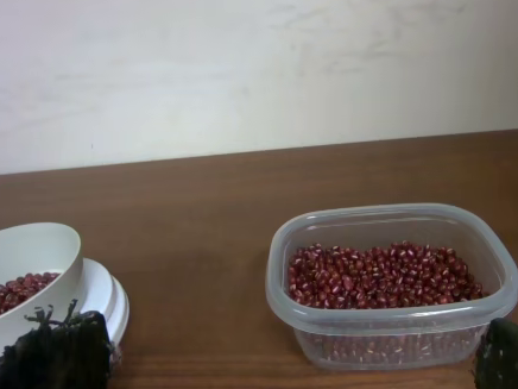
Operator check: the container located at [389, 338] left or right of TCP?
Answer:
right
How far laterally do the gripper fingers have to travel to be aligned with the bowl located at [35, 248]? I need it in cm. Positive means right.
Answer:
-22
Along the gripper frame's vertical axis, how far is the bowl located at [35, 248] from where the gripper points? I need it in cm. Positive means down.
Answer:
10
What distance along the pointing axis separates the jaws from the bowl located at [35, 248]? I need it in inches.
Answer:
8
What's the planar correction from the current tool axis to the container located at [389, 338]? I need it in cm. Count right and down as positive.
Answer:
[5, 11]
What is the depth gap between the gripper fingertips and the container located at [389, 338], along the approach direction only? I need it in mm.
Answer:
106
